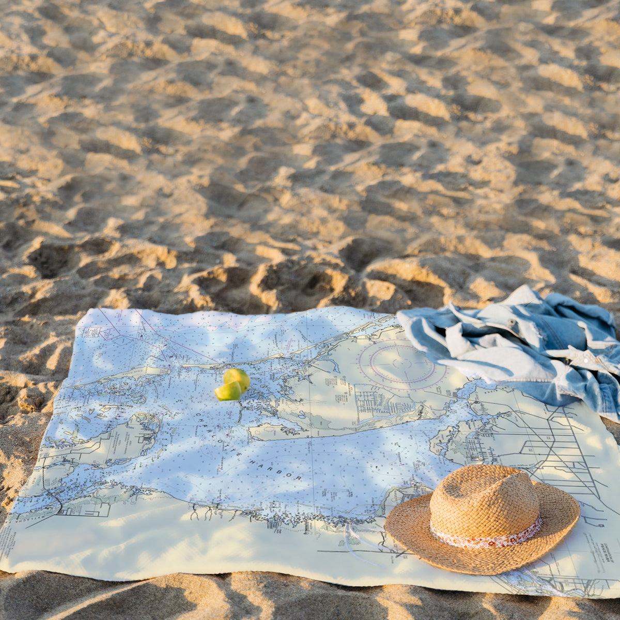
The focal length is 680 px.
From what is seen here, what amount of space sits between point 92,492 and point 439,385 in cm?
116

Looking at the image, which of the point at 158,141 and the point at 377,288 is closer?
the point at 377,288

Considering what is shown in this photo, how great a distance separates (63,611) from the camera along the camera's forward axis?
1.59 m

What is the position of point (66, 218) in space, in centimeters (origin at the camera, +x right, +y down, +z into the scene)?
(-117, -44, 324)

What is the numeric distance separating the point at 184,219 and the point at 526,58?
2305mm

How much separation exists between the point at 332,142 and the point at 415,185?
0.55 metres

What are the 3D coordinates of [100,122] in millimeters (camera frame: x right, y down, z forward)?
(-1167, -1046, 3766)

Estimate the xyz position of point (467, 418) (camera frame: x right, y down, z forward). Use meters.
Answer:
(0.50, 0.35, 2.15)

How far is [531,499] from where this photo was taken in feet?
5.43

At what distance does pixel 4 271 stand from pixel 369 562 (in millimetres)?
2073

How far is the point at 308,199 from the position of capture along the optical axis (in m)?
3.38

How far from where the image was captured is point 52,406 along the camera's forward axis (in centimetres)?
226

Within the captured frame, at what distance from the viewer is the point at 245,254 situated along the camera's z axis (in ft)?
10.1

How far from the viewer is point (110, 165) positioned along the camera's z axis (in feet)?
11.7

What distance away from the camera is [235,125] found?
374 cm

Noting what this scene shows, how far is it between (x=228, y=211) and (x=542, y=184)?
1.58 meters

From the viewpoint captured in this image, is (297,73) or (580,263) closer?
(580,263)

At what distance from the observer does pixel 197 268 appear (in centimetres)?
299

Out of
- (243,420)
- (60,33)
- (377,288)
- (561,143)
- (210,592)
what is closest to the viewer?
(210,592)

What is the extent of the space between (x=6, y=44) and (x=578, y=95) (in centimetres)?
344

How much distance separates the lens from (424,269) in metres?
2.96

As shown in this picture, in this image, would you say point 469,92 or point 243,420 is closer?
point 243,420

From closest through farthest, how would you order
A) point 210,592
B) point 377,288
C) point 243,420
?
point 210,592, point 243,420, point 377,288
